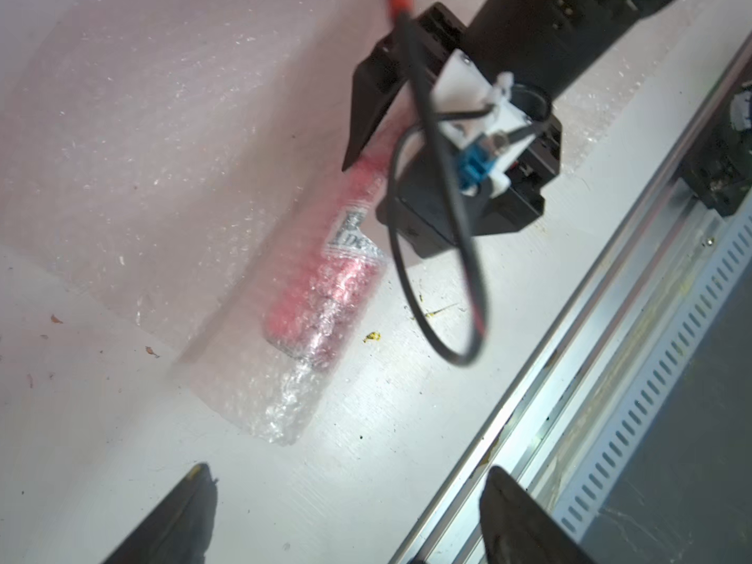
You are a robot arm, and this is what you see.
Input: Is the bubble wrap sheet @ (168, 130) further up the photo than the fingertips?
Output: Yes.
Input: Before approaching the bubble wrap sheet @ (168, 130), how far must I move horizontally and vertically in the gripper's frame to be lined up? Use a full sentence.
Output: The alignment correction needed for the bubble wrap sheet @ (168, 130) in the tool frame is 12.4 cm left and 6.8 cm up.
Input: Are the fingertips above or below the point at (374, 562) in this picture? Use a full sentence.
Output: The fingertips appear above the point at (374, 562) in the picture.
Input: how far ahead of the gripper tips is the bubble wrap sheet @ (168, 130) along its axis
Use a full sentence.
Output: Along where the gripper points, the separation between its tips and the bubble wrap sheet @ (168, 130) is 20.9 cm.
